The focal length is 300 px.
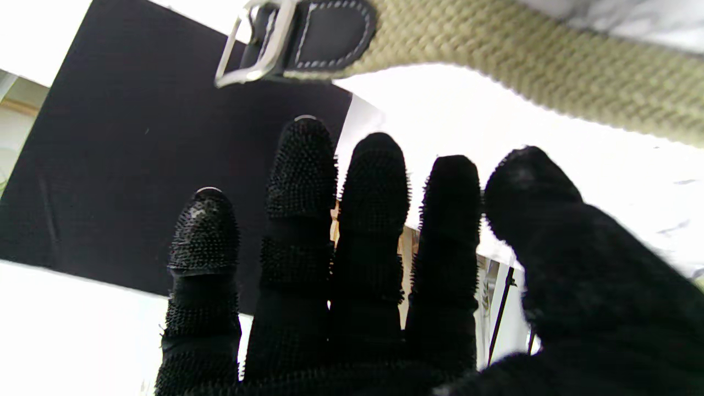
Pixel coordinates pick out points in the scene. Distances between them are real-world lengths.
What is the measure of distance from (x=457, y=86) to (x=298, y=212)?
12.3cm

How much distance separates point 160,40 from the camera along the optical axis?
0.158 m

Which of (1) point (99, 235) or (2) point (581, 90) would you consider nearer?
(2) point (581, 90)

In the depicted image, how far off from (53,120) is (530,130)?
249mm

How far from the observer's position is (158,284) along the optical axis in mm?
151

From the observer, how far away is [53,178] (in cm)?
14.0

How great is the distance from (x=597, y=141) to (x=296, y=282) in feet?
0.610

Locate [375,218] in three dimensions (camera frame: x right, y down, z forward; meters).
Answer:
(0.008, 0.004, 0.081)

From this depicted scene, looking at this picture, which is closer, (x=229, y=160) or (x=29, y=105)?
(x=229, y=160)

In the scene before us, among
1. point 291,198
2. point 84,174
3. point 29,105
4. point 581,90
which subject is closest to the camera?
point 291,198

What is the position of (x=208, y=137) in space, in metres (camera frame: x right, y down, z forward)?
(-0.074, -0.035, 0.163)

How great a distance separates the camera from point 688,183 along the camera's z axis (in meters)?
0.180

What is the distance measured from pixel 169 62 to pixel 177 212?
80mm

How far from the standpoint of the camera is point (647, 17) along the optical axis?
0.094 meters

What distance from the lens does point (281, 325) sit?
0.077 meters

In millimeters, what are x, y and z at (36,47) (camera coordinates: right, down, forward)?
(-275, -138, 262)

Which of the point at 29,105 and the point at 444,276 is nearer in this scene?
the point at 444,276

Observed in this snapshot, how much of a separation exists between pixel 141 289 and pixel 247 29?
0.144 metres

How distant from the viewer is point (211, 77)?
16.5cm

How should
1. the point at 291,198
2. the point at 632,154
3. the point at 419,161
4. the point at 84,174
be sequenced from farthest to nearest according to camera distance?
the point at 419,161 > the point at 632,154 > the point at 84,174 > the point at 291,198

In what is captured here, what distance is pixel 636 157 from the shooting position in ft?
0.557

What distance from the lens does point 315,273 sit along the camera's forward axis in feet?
0.266

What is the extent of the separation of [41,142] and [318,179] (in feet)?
0.492
